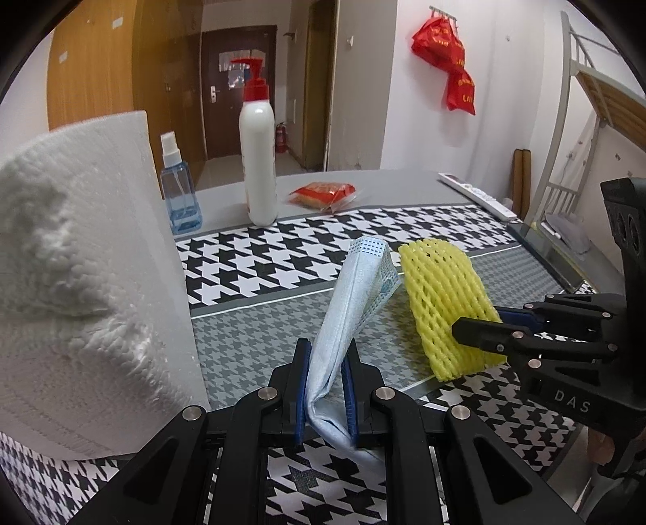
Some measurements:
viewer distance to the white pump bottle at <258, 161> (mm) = 233
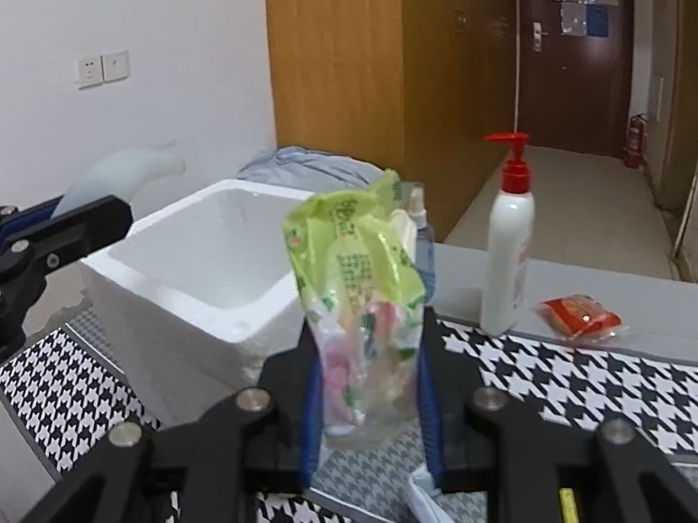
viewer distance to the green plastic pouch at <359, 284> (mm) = 112
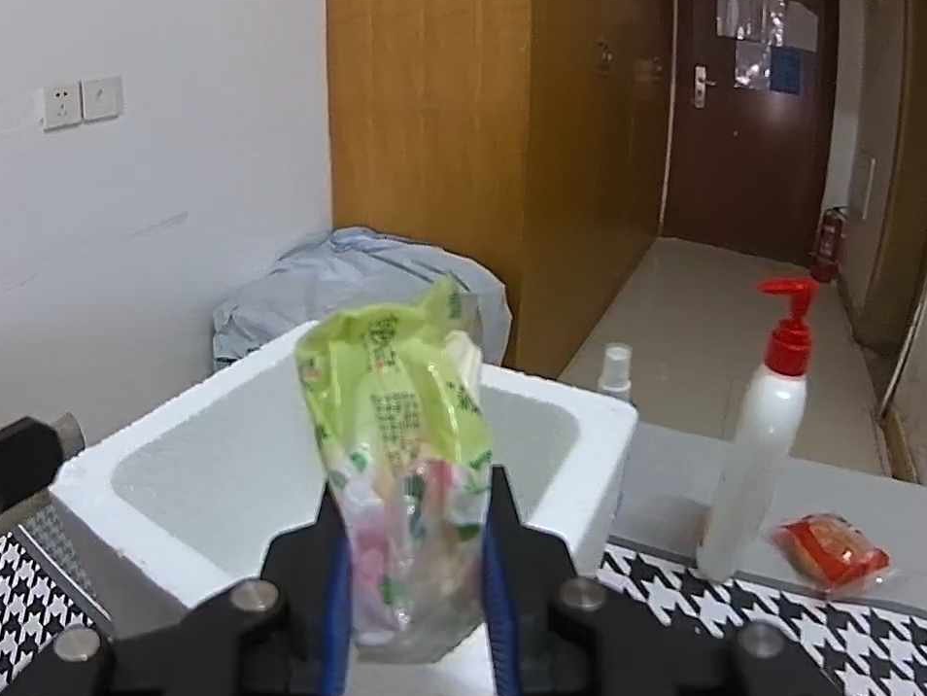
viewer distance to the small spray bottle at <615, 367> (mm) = 367
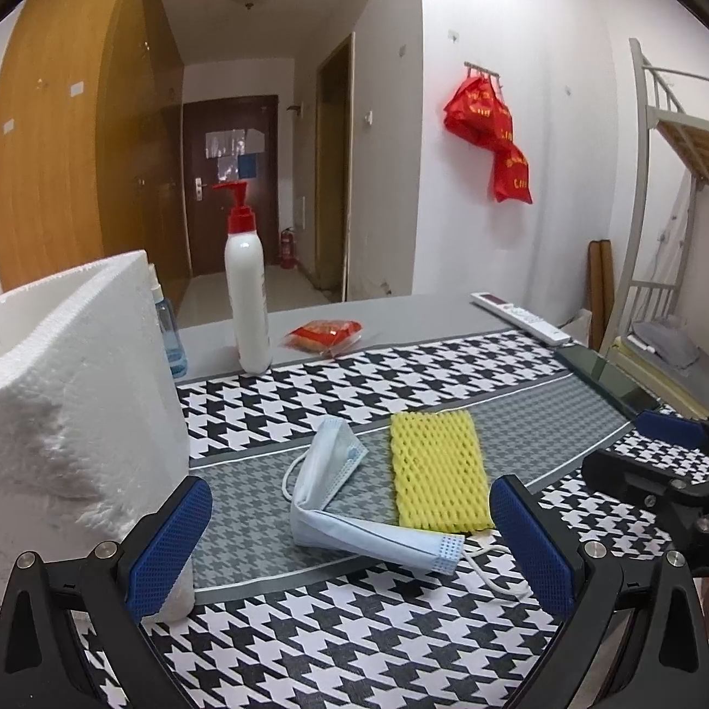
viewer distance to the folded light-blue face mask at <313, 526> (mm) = 157
